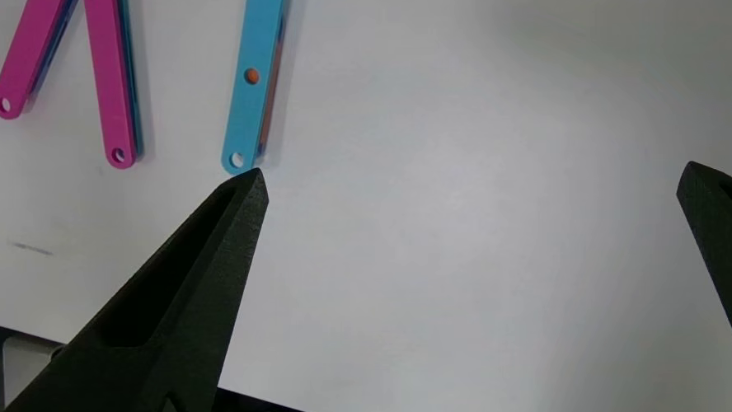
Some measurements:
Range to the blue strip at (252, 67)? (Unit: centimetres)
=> 31.3
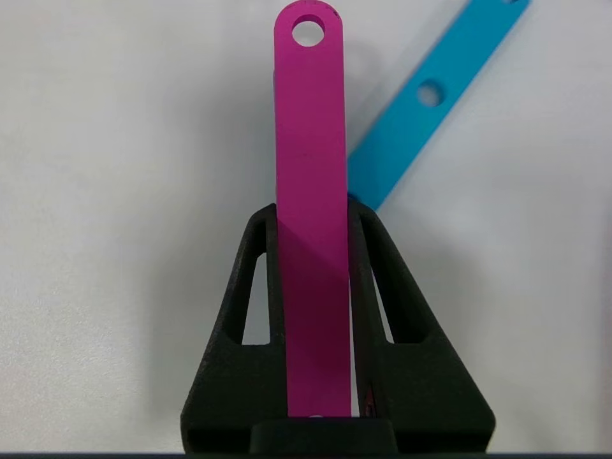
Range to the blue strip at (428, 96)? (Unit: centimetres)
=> 15.3
